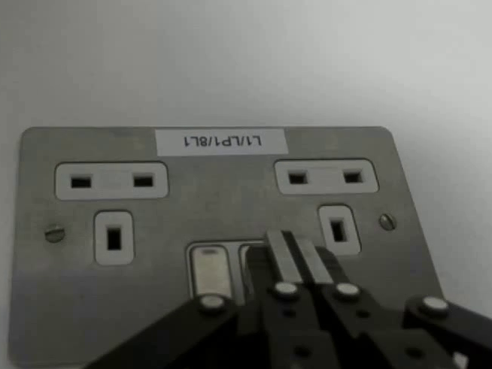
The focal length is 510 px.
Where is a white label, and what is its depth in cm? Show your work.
Position in the image: (181, 142)
Opposite edges: (156, 142), (286, 142)
Apparent span = 286 - 156 = 130 px
Real span ≈ 5.1 cm
Depth = focal length * real span / apparent span = 510 * 5.1 / 130 = 20.0 cm
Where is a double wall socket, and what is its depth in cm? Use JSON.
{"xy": [144, 201], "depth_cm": 18.5}
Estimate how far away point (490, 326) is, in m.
0.112
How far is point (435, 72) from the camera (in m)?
0.230
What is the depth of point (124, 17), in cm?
22.2
